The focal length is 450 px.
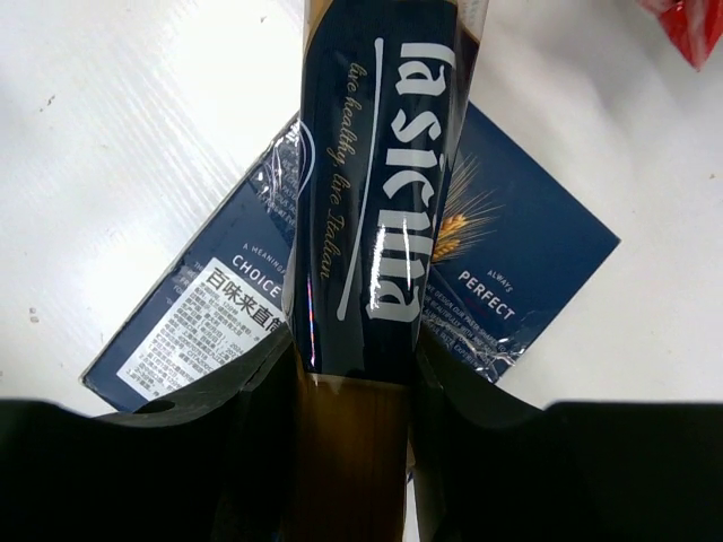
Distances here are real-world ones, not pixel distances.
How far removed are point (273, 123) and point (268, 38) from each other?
0.153 ft

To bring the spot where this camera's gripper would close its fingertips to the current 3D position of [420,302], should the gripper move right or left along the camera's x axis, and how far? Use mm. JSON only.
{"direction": "right", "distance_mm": 18}

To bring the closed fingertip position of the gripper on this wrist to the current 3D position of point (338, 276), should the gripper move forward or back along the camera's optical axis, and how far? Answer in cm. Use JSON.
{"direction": "back", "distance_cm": 4.4}

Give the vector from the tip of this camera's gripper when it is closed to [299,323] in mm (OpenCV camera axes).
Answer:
(-12, -6, -41)

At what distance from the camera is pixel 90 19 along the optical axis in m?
0.240

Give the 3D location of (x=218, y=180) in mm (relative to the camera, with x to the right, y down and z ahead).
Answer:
(-87, -50, 250)

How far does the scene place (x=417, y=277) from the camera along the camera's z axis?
0.345 ft

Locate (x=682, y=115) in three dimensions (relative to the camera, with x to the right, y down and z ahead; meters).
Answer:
(0.185, -0.090, 0.260)

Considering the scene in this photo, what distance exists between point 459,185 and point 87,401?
9.58 inches

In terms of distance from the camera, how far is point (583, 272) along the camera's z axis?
7.37 inches

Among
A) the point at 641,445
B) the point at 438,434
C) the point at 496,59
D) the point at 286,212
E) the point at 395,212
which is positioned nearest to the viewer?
the point at 641,445

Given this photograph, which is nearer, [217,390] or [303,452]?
[217,390]

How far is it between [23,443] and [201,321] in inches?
6.00

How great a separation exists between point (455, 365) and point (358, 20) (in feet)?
0.274

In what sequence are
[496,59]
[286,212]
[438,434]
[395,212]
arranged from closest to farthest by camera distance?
[438,434] < [395,212] < [286,212] < [496,59]

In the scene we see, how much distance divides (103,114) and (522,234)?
232mm

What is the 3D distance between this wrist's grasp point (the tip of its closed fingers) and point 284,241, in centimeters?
5.2

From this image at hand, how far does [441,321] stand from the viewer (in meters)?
0.186

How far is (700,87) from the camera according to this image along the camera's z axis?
0.259m

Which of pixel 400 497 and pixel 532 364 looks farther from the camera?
pixel 532 364

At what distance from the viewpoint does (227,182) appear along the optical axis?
0.251m

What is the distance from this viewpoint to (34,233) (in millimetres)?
247

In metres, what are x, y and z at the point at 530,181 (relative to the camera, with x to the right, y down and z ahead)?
(0.066, -0.036, 0.183)

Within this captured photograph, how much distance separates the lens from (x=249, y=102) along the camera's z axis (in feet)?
0.813

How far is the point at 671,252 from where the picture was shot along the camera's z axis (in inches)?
10.52

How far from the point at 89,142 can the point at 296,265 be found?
205 mm

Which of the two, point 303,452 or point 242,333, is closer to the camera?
point 303,452
